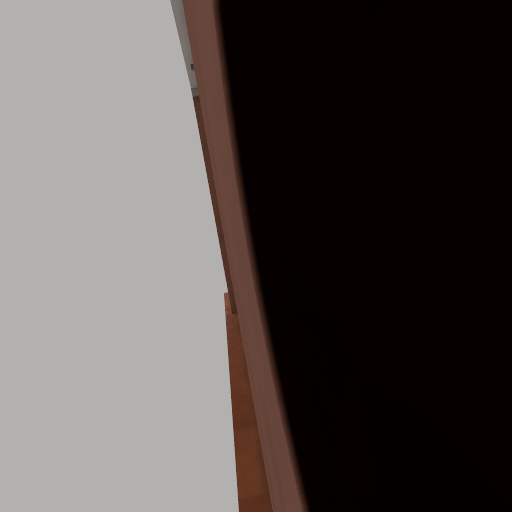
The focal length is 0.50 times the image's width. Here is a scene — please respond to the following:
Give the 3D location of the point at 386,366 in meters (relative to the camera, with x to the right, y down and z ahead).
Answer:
(0.135, 0.114, 0.275)

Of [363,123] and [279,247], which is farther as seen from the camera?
[279,247]

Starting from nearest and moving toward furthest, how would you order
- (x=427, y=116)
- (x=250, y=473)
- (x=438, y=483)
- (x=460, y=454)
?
(x=427, y=116) < (x=460, y=454) < (x=438, y=483) < (x=250, y=473)

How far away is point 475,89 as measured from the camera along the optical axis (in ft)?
0.453

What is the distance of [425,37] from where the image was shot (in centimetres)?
16.2

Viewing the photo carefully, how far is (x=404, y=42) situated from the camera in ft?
0.585

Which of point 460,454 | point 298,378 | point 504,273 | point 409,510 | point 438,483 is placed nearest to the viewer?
point 504,273

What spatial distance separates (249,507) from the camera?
57.07 inches

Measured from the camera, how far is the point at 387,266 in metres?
0.242

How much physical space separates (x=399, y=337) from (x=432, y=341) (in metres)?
0.042

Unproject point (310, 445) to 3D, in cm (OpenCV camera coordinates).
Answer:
(15.9, 55.1, 77.2)

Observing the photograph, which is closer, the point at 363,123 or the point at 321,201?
the point at 363,123

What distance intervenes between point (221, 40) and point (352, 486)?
1570 mm

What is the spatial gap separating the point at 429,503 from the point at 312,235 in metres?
0.328

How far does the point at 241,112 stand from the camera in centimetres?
96.6

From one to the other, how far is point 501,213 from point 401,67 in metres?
0.122

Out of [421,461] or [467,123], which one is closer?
[467,123]

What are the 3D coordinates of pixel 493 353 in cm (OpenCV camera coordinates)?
(13.8, 5.7, 15.4)

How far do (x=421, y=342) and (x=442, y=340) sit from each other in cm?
2.5

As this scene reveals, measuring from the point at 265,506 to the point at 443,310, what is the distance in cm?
182.8

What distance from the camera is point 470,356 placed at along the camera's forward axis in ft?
0.558

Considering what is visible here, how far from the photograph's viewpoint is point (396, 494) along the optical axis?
30.2cm

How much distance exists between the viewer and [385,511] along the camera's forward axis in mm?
340
